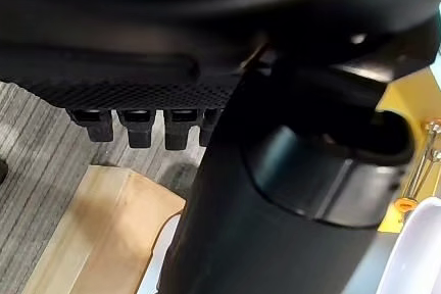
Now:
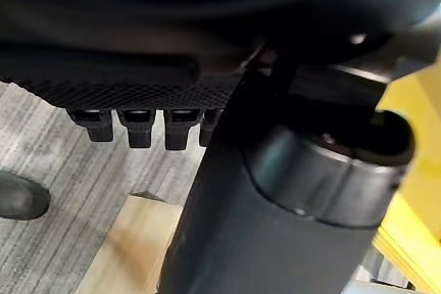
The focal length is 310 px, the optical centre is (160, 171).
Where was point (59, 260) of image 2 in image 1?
[21, 230]
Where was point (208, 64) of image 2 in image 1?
on the gripper
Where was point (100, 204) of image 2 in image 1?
[60, 174]
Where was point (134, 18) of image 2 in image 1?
on the gripper
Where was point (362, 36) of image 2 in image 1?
on the gripper
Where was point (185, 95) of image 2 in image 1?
on the gripper
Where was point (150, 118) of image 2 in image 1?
on the gripper
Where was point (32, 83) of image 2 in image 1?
on the gripper
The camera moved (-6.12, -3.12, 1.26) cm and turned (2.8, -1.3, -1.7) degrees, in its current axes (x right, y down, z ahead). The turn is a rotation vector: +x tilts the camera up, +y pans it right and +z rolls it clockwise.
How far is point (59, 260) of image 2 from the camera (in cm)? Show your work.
Same point in image 1: (21, 230)
Lens distortion: small
Without the rotation = (21, 230) rotated by (-2.8, 1.3, 1.7) degrees = (26, 241)
Parallax in x = 26 - 59 = -33 px
Pixels from centre = 26 - 160 = -134 px
Depth = (focal length * move right - pixels from centre * move ahead) / parallax = (310 * (-6.12) - (-134) * 1.26) / (-33) = (-1897.2 - (-168.84)) / (-33) = -1728.36 / (-33) = 52.4 cm
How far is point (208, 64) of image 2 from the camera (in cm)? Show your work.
Same point in image 1: it moves with the camera, so can't triangulate
Estimated depth ≈ 6.0 cm
